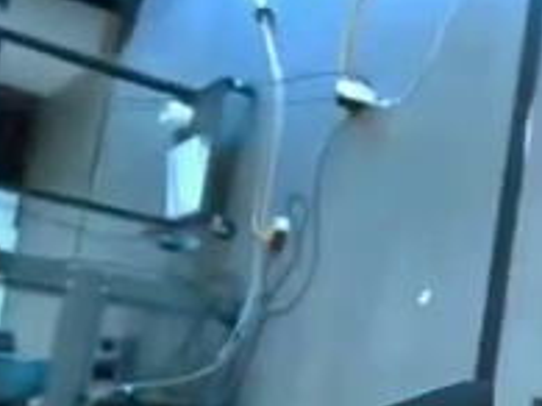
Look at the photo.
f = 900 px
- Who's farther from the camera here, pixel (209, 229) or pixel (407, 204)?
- pixel (209, 229)
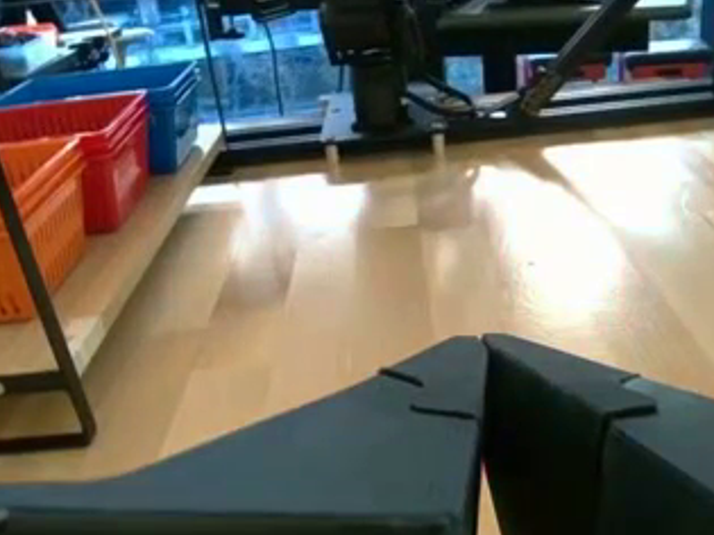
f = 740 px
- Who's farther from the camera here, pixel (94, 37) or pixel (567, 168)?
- pixel (94, 37)
